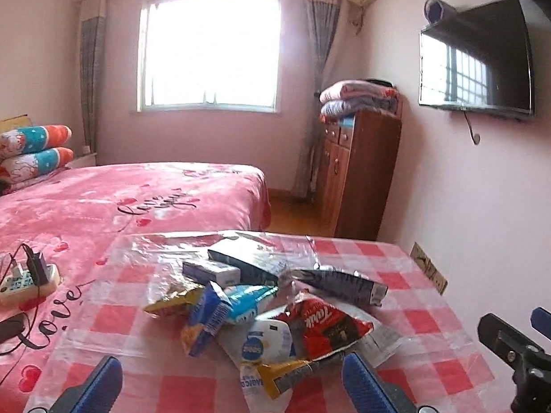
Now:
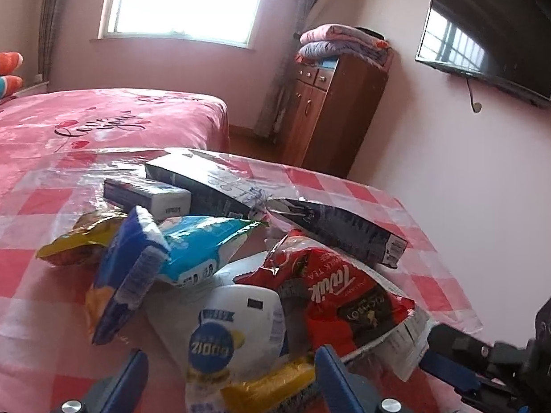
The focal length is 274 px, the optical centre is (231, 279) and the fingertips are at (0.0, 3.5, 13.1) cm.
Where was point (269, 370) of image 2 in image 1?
[282, 361]
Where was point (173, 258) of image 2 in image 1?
[233, 309]
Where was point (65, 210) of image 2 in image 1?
[154, 281]
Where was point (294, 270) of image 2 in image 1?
[298, 312]
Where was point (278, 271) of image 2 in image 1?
[290, 313]
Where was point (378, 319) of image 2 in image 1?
[348, 335]
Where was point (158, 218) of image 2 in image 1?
[222, 287]
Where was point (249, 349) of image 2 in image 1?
[271, 349]
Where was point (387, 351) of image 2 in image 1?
[358, 354]
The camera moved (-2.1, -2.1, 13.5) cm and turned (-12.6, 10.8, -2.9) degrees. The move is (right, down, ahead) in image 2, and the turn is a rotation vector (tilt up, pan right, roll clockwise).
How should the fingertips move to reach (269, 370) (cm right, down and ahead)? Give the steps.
Same point in image 1: (282, 361)
Lens distortion: small
Corrected for the turn = (282, 361) rotated by (12.6, -10.8, 2.9) degrees = (226, 299)
Disparity in y = 299 - 370 = -71 px
Pixels from centre = 299 - 279 = 20 px
Depth = (focal length × move down - pixels from centre × move ahead) / disparity = (274 × (-2.1) - 20 × 13.5) / (-71) = (-575.4 - 270) / (-71) = -845.4 / (-71) = 11.9 cm
Right of the camera ≈ 1.7 cm
Down from the camera ≈ 4.1 cm
From the fingertips = (right, down, depth) - fingertips = (1.7, 4.1, 11.9) - (0.0, 3.5, 13.1) = (1.7, 0.6, -1.2) cm
Between the fingers? yes
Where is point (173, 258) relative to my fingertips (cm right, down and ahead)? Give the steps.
Same point in image 1: (233, 309)
Lens distortion: too large to triangulate
Estimated depth ≈ 13.6 cm
Right of the camera = (x - centre x) × depth / focal length = (173 - 231) × 13.6 / 274 = -2.9 cm
Down from the camera = (y - centre y) × depth / focal length = (258 - 279) × 13.6 / 274 = -1.0 cm
From the fingertips = (right, down, depth) - fingertips = (-2.9, -1.0, 13.6) - (0.0, 3.5, 13.1) = (-2.9, -4.5, 0.5) cm
Between the fingers? no
